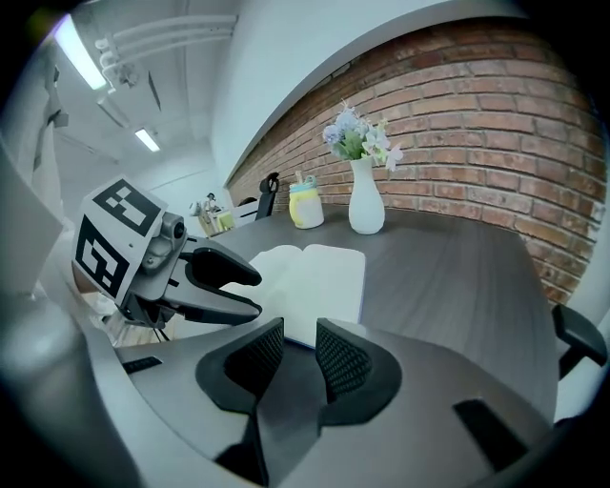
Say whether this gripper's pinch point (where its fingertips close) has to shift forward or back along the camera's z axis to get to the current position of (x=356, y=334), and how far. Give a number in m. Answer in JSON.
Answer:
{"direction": "back", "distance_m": 0.031}

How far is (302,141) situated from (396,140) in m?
0.613

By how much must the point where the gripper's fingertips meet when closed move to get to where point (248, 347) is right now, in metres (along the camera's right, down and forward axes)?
(-0.019, -0.004, -0.046)

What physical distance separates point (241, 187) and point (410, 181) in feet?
9.177

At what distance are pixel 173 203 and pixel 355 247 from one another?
4.975 metres

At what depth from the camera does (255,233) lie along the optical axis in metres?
0.640

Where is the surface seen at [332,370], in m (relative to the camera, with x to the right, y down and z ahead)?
(0.021, 0.085, 0.081)

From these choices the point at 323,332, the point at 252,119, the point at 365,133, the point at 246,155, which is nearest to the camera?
the point at 323,332

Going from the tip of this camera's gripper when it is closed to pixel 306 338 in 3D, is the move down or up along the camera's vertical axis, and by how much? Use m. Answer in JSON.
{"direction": "down", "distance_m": 0.056}

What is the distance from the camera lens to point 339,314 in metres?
0.178

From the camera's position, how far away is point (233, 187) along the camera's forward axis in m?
3.190

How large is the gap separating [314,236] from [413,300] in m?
0.333

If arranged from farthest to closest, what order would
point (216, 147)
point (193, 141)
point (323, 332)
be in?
point (193, 141)
point (216, 147)
point (323, 332)

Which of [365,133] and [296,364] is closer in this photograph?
[296,364]

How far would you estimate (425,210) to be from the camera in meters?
0.446

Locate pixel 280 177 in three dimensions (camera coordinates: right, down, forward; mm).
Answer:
(-198, -647, 1249)

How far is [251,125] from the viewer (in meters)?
0.994

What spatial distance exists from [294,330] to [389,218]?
0.482 metres

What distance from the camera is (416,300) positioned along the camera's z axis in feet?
0.546

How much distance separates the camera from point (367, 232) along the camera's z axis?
38.0 centimetres

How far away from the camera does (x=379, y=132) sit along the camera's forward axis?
0.254 m

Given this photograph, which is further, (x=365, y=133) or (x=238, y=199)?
(x=238, y=199)

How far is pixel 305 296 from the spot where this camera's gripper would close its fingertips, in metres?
0.114

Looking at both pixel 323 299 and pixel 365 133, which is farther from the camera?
pixel 365 133

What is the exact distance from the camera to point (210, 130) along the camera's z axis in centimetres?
259.5

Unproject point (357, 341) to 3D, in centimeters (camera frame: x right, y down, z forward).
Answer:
(3.1, 5.2, 6.8)

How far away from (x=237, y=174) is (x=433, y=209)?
116.26 inches
